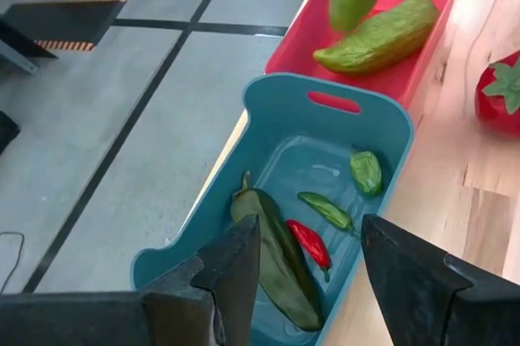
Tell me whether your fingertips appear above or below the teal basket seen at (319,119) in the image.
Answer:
below
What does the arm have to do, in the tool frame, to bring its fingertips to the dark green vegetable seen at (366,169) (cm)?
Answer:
5.9 cm right, then 2.8 cm down, then 14.9 cm forward
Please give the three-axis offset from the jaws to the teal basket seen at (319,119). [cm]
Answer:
2.2 cm right, then 0.8 cm up, then 18.3 cm forward
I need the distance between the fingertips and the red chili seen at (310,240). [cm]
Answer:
around 15.6 cm
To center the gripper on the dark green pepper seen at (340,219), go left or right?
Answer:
right
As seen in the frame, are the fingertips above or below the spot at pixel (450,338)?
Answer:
above
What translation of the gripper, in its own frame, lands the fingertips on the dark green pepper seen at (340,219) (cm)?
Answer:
3.8 cm right, then 6.8 cm down, then 13.7 cm forward
